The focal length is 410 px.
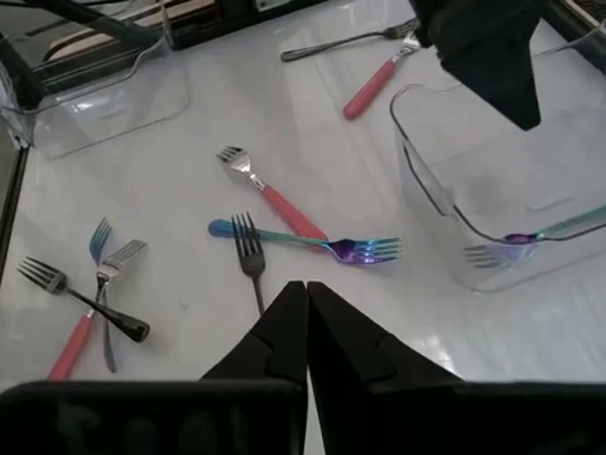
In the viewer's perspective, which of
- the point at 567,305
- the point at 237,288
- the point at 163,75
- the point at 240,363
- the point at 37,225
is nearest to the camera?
the point at 240,363

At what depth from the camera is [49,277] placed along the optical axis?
439 millimetres

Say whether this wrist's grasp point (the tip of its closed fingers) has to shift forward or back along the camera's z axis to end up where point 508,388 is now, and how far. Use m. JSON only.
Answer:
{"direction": "back", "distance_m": 0.072}

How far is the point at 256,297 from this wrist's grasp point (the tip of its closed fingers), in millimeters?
290

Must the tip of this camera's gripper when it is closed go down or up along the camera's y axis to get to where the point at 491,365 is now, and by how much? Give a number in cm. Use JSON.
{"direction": "down", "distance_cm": 8.7}

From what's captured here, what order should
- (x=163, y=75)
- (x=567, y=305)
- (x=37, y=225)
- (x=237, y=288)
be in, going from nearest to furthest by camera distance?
1. (x=567, y=305)
2. (x=237, y=288)
3. (x=37, y=225)
4. (x=163, y=75)

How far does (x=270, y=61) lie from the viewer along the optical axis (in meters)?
0.59

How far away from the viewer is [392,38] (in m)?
0.57

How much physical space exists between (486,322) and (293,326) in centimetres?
31.4

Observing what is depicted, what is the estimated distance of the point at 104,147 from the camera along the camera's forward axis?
0.55m

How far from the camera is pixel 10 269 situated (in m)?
0.47

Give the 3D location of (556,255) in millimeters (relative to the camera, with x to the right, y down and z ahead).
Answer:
(216, 24, 369)

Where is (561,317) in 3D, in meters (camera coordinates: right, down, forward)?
(0.202, 0.071, 0.339)

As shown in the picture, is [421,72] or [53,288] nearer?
[53,288]

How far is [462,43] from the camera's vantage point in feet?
0.83

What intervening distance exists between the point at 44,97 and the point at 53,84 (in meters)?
0.03

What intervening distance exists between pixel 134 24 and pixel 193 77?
0.447 ft

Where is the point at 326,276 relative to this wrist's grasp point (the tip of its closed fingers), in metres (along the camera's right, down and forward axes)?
(0.020, 0.027, 0.285)

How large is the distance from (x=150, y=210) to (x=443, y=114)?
35.6 cm

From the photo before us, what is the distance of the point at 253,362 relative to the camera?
0.210ft

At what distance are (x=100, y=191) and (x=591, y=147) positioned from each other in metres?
0.55

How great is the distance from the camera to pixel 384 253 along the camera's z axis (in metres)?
0.38

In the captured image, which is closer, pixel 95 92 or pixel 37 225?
pixel 37 225

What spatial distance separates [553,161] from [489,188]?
6.9 centimetres

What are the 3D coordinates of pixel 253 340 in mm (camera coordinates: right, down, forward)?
(-9, 20, 72)

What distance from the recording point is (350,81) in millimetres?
536

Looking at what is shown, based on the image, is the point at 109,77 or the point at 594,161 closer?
the point at 594,161
